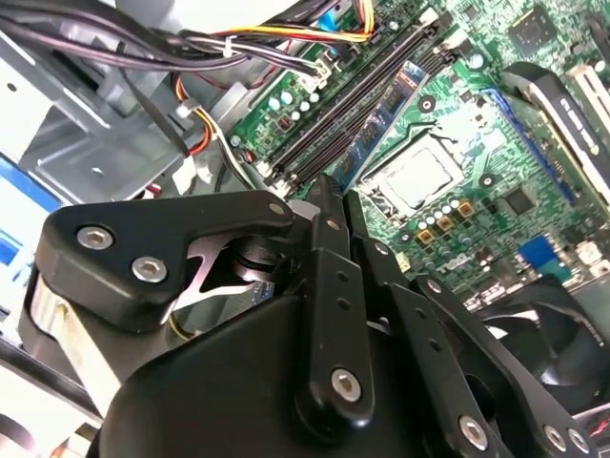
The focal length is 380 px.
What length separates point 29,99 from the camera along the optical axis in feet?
0.43

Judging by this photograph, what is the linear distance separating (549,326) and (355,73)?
8.01 inches

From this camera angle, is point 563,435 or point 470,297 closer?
point 563,435

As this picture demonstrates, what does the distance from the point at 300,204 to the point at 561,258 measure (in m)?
0.25

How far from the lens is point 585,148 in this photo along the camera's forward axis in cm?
19.2

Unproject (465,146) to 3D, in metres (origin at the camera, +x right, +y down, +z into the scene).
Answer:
(0.116, -0.057, 0.269)

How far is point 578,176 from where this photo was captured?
8.03 inches

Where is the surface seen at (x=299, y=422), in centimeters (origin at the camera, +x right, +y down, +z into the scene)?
(-0.1, 3.3, 6.3)

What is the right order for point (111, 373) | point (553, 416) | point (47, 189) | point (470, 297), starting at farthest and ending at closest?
1. point (470, 297)
2. point (47, 189)
3. point (553, 416)
4. point (111, 373)

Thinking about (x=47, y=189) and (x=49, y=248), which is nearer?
(x=49, y=248)

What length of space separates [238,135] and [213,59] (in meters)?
0.08

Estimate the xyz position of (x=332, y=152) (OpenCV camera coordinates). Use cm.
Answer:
(2.1, -5.4, 27.7)

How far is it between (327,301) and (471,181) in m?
0.24

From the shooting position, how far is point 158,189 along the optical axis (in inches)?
10.04

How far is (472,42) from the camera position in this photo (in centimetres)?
23.6

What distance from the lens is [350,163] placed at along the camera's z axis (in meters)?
0.17

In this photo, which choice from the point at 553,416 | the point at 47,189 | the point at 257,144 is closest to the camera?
the point at 553,416

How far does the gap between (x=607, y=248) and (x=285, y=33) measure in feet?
0.87

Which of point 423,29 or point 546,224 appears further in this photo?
point 546,224

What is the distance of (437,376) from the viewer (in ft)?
0.25

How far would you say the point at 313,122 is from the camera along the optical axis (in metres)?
0.26

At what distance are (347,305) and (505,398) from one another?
0.05 m

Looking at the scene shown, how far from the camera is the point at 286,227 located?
0.375 ft
